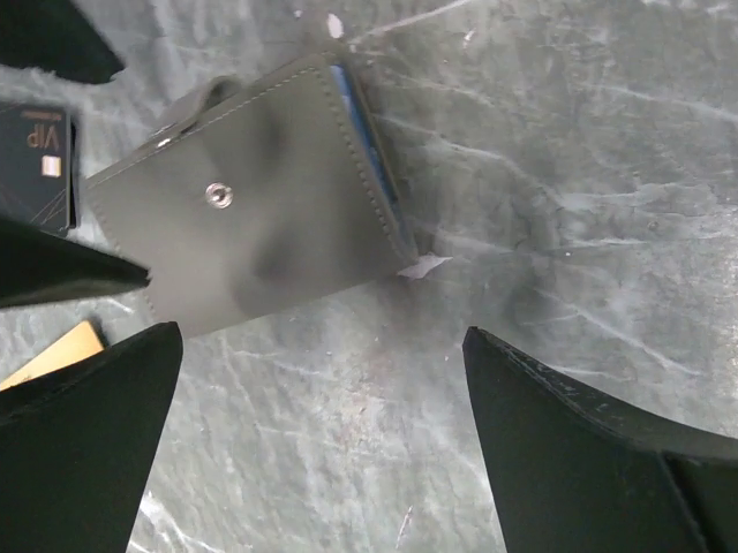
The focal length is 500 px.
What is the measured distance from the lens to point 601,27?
14.7cm

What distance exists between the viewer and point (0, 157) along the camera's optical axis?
0.229 meters

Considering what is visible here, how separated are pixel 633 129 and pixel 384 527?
6.56 inches

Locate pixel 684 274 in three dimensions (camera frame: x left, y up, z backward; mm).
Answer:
(-92, 0, -150)

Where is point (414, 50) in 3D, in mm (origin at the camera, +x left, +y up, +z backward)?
(-15, 75, -165)

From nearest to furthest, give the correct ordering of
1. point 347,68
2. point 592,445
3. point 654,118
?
point 592,445 → point 654,118 → point 347,68

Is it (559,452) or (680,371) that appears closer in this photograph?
(559,452)

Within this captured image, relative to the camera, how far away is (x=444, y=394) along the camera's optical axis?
18.1 cm

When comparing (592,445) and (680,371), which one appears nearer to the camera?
(592,445)

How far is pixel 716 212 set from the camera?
0.477ft

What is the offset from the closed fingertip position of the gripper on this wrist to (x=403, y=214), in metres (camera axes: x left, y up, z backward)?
(-0.026, 0.039, -0.023)

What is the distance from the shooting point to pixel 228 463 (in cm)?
21.9

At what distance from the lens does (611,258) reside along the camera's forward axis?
156 mm

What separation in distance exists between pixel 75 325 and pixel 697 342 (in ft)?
0.847

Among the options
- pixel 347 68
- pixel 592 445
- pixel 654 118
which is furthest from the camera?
pixel 347 68

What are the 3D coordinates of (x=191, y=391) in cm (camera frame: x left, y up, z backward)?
(8.0, -5.2, -22.0)

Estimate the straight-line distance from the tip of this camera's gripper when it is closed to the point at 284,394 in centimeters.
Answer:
6.6

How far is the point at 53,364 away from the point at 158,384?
5.85 inches

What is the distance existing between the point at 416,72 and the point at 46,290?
0.418 ft

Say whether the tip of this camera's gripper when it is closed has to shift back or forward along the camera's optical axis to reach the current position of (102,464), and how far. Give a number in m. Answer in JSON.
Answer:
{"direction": "back", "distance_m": 0.050}

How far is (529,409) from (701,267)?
0.281 ft

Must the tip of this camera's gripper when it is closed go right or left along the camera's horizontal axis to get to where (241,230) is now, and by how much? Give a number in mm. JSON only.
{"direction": "left", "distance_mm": 29}

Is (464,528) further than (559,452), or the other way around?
(464,528)

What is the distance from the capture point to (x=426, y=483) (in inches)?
7.41

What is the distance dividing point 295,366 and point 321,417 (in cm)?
2.3

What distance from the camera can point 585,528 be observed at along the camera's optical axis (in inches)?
3.07

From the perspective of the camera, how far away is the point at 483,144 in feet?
0.534
